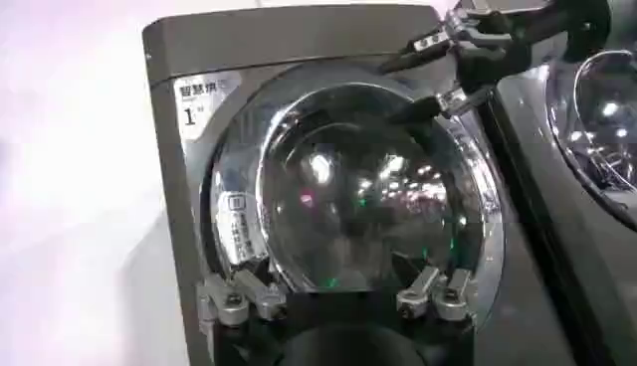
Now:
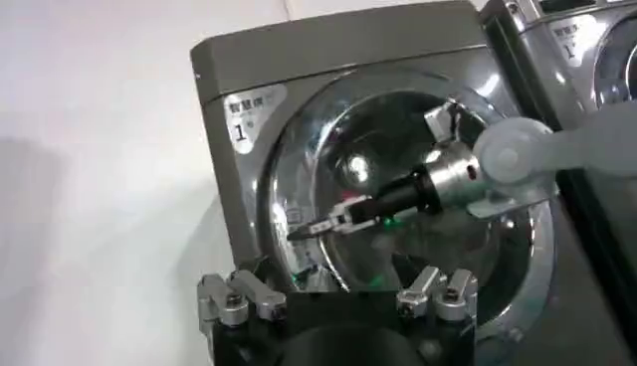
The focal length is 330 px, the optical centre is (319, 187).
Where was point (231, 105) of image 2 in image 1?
[182, 89]
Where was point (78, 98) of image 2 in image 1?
[25, 83]
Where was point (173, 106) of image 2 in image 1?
[133, 99]
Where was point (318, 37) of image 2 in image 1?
[278, 27]
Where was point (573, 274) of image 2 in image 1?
[522, 275]
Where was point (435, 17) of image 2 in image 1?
[397, 18]
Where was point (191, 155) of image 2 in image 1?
[150, 150]
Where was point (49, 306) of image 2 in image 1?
out of view
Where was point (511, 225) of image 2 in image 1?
[463, 221]
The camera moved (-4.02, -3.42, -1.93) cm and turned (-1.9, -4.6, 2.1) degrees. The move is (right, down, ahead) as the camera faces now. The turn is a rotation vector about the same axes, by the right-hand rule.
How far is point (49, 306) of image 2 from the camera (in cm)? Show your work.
Same point in image 1: out of view, so can't triangulate
Depth ≈ 112.5 cm
